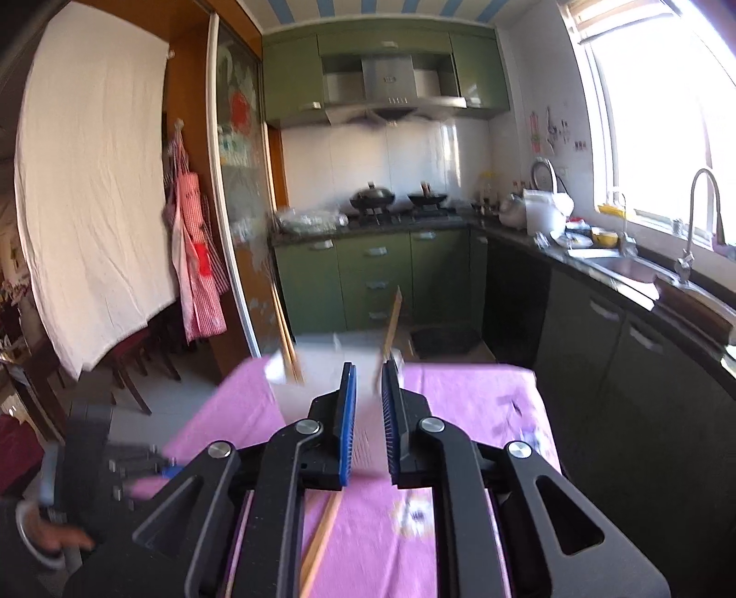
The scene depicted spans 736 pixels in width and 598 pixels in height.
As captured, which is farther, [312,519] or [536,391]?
[536,391]

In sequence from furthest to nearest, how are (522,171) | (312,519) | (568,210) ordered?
(522,171)
(568,210)
(312,519)

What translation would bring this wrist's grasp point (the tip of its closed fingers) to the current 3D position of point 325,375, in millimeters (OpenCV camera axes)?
(-43, 39, 162)

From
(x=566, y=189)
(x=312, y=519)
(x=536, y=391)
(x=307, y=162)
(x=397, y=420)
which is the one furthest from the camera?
(x=307, y=162)

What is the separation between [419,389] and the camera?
1.538 ft

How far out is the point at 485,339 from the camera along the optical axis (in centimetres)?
169.8

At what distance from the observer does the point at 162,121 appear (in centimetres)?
94.1

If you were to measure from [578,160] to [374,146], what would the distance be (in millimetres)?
1502

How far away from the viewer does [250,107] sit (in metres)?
1.370

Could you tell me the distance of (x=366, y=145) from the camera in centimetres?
199.0

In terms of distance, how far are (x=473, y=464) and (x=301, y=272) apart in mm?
1845

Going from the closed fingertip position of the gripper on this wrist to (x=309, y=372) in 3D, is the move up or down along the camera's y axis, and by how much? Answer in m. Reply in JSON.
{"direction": "down", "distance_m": 0.038}

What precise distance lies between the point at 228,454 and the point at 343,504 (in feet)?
0.965

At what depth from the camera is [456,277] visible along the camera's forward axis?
6.094ft

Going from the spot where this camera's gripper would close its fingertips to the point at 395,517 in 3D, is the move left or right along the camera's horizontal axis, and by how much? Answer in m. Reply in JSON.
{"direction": "right", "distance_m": 0.033}

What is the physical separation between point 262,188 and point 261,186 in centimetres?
1.8

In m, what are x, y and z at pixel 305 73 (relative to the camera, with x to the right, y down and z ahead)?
(-0.411, -1.573, 1.432)

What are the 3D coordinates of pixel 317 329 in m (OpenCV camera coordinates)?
(-0.350, 0.185, 2.023)

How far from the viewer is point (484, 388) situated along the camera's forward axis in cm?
44.2

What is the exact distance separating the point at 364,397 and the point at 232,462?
7.69 inches

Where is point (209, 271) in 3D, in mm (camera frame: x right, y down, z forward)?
(-728, -149, 1179)

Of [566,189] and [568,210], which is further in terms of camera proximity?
[566,189]

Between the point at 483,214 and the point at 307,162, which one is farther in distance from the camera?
the point at 307,162

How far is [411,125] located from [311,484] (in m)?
2.420

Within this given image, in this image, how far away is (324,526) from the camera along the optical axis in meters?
0.249

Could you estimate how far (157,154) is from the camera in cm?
94.0

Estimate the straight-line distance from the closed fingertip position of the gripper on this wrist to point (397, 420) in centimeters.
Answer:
4.8
